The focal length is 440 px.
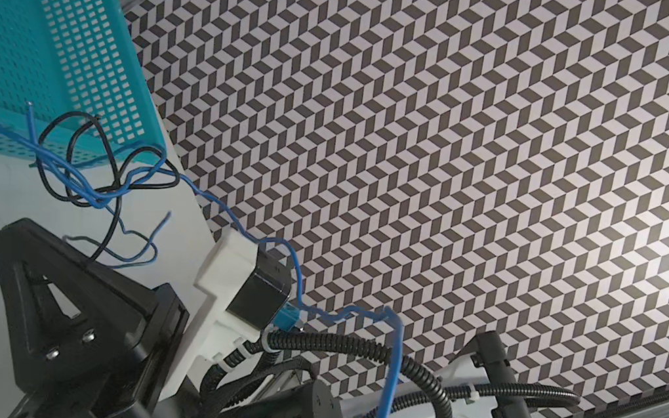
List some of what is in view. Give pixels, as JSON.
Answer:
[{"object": "thin blue cable", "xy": [393, 373]}]

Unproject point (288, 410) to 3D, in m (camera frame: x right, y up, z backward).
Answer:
(-0.027, -0.115, -0.261)

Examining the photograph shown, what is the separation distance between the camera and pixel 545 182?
0.71 m

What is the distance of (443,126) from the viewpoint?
2.460 feet

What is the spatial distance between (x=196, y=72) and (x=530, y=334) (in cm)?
76.0

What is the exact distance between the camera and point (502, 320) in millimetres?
748

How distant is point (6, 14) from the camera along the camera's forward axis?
2.017 feet

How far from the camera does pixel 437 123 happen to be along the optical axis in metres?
0.75

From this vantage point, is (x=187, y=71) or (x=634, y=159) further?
(x=187, y=71)

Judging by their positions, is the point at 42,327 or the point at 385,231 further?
the point at 385,231

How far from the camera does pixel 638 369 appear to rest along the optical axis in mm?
694

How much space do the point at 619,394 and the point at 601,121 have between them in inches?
16.86

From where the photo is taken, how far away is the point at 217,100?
86.8cm

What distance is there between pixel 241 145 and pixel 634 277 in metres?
0.71

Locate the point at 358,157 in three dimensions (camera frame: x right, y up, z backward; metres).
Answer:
(0.049, 0.081, -0.794)

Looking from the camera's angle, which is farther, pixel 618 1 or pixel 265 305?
pixel 618 1

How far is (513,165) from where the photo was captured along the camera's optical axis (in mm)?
724

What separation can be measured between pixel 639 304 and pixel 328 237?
0.53 m
